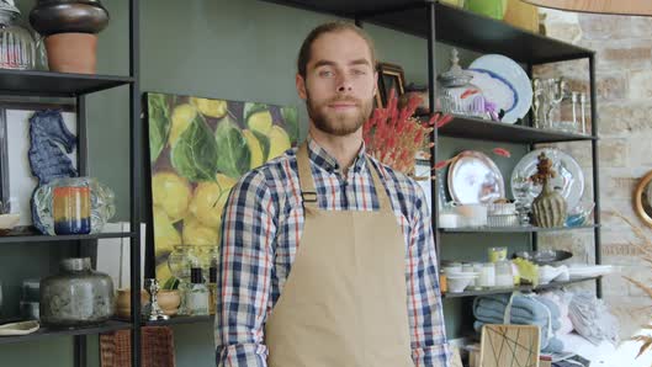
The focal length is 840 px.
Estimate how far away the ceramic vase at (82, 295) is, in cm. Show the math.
Opposite edges: (40, 291), (115, 291)
Physical span ≈ 18.9 cm
Span in pixels = 115 - 40 = 75 px
Distance = focal length × physical span / span in pixels = 840 × 18.9 / 75 = 211.7 cm
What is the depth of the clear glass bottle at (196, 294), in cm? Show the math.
Opposite edges: (197, 266), (197, 315)
Physical span ≈ 14.1 cm
Span in pixels = 315 - 266 = 49 px
Distance = focal length × physical span / span in pixels = 840 × 14.1 / 49 = 241.7 cm
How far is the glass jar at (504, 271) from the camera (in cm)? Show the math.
Opposite edges: (504, 259), (504, 287)
Physical span ≈ 11.6 cm
Span in pixels = 287 - 259 = 28 px
Distance = focal length × physical span / span in pixels = 840 × 11.6 / 28 = 348.0 cm
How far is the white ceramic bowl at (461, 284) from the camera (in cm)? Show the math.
Opposite edges: (447, 285), (472, 283)
Physical span ≈ 9.9 cm
Span in pixels = √((472 - 447)² + (285 - 283)²) = 25 px
Distance = focal length × physical span / span in pixels = 840 × 9.9 / 25 = 332.6 cm
